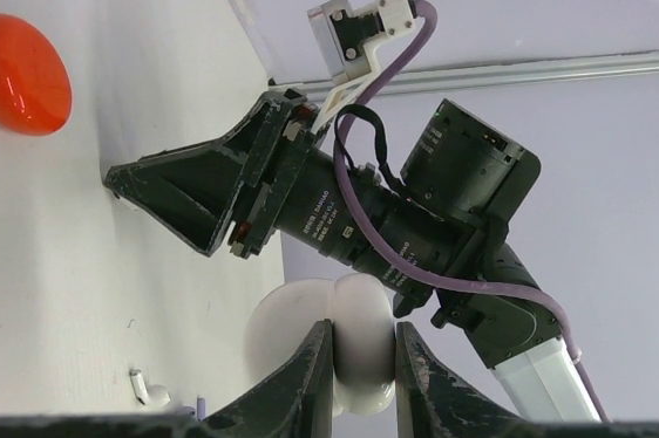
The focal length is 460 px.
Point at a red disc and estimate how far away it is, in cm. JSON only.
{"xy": [29, 83], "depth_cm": 19.4}
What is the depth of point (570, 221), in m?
0.855
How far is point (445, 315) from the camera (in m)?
0.290
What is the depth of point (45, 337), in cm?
21.5
